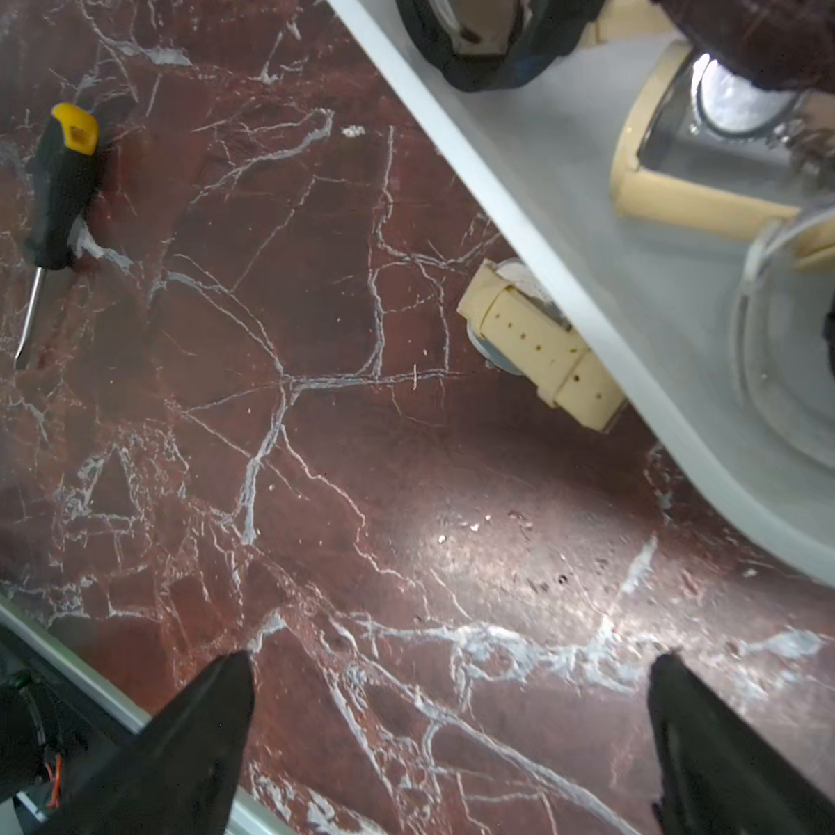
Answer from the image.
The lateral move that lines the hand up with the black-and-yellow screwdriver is 20.6 cm left.
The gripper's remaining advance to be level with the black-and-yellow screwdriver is 21.8 cm.
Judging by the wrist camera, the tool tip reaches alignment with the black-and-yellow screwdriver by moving up.
